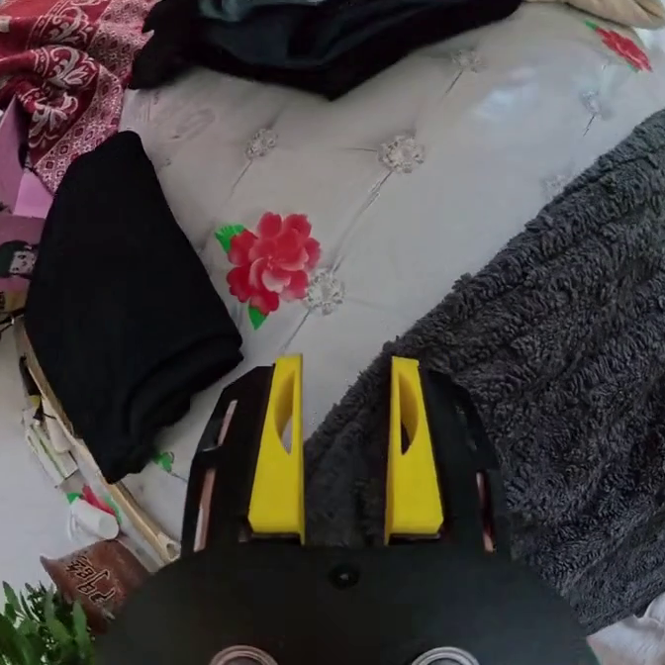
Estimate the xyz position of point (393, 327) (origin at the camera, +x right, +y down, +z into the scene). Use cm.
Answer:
(3.6, -0.4, 16.4)

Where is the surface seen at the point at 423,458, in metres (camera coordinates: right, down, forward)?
(0.026, 0.036, 0.072)

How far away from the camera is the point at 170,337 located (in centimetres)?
13.6

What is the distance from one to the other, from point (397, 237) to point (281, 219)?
0.260 feet

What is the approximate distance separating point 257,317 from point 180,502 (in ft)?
0.773

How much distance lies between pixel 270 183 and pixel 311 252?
0.209ft

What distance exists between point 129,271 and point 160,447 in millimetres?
187

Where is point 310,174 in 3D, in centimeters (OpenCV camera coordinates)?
(-1.6, -10.8, 17.5)

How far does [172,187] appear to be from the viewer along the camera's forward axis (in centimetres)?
21.1

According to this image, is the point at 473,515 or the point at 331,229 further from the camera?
the point at 331,229

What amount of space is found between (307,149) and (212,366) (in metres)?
0.157

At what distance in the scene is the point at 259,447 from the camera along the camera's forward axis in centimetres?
7.7

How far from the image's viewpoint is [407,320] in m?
0.161

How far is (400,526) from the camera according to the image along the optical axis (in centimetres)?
5.6

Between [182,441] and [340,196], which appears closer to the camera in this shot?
[340,196]

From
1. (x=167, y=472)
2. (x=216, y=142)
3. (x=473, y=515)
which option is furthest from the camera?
(x=167, y=472)

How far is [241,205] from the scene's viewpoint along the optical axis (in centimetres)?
19.1

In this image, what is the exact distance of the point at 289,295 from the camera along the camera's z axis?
184mm

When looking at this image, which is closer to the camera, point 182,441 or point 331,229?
point 331,229

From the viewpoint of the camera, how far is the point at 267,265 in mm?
187

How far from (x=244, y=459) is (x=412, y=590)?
56 millimetres

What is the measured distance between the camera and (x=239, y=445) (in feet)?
0.253

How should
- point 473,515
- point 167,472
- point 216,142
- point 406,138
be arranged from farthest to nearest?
point 167,472
point 216,142
point 406,138
point 473,515
